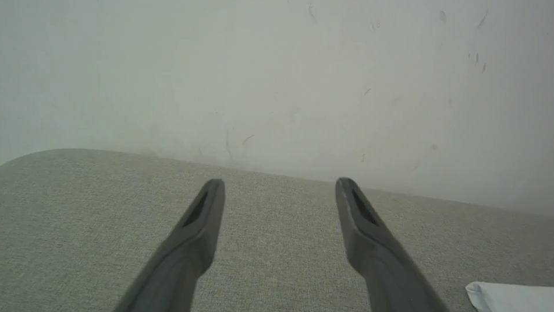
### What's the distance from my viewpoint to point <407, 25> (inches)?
Maybe 16.9 inches.

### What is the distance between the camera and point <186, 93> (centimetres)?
Around 52.2 centimetres.

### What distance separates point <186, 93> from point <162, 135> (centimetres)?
Roughly 10.8 centimetres.

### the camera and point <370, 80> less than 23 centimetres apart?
no

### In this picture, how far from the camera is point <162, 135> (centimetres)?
57.1 centimetres or so.

